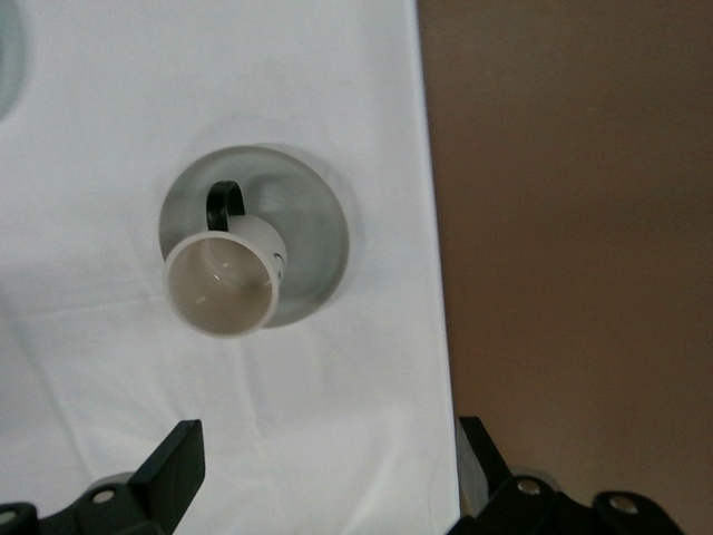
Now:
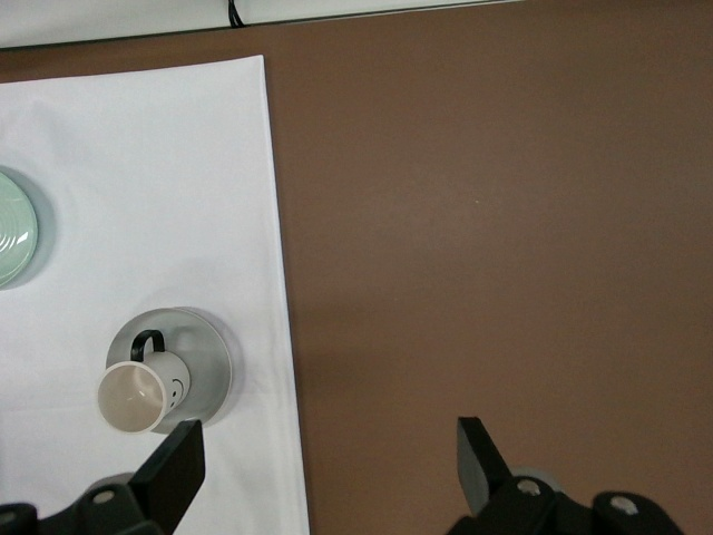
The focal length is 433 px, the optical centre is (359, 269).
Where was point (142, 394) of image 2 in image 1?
[217, 277]
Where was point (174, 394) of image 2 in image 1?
[279, 274]
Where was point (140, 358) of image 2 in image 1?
[223, 225]
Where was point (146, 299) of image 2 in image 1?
[201, 134]
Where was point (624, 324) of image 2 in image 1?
out of view
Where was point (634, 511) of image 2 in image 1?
on the gripper
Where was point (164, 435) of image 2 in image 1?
[256, 327]
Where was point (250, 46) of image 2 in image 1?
out of view
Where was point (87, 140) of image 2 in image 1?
out of view
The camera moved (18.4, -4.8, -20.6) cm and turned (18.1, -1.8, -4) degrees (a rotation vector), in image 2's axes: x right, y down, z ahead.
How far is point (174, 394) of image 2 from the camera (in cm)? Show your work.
In image 1: (279, 274)
Lens distortion: small
With the camera's turn undone = (279, 274) rotated by (-18.1, 1.8, 4) degrees = (284, 410)
Disparity in x = 284 - 174 = 110 px
Pixels from centre = 284 - 359 = -75 px
Depth = (focal length * move right - pixels from centre * move ahead) / disparity = (433 * 18.4 - (-75) * (-20.6)) / 110 = (7967.2 - 1545) / 110 = 6422.2 / 110 = 58.4 cm
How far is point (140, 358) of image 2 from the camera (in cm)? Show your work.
In image 1: (223, 225)
Lens distortion: small
With the camera's turn undone = (223, 225) rotated by (-18.1, 1.8, 4) degrees = (235, 354)
Disparity in x = 235 - 140 = 95 px
Pixels from centre = 235 - 359 = -124 px
Depth = (focal length * move right - pixels from centre * move ahead) / disparity = (433 * 18.4 - (-124) * (-20.6)) / 95 = (7967.2 - 2554.4) / 95 = 5412.8 / 95 = 57.0 cm
